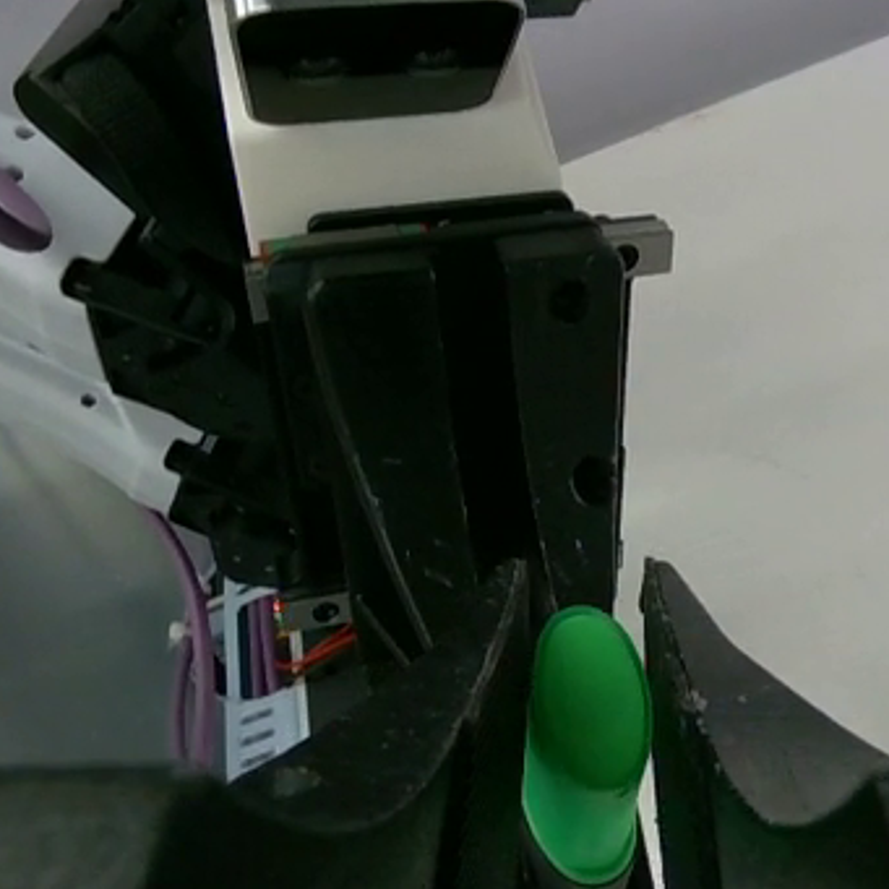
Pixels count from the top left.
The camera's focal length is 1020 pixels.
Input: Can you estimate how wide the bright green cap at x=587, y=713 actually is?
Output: roughly 16 mm
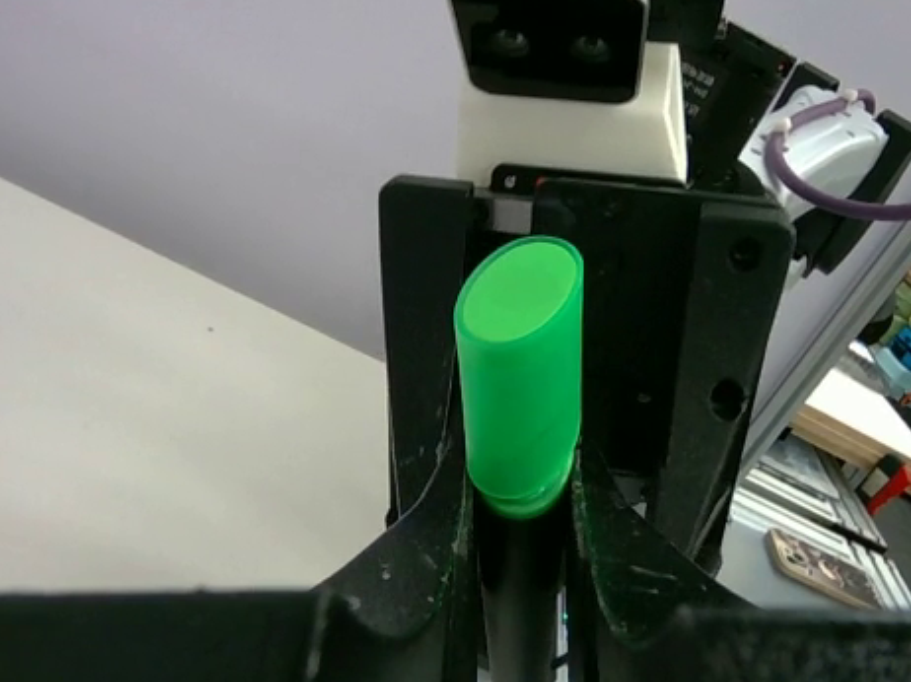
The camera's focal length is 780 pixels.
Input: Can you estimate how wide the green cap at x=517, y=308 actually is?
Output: roughly 18 mm
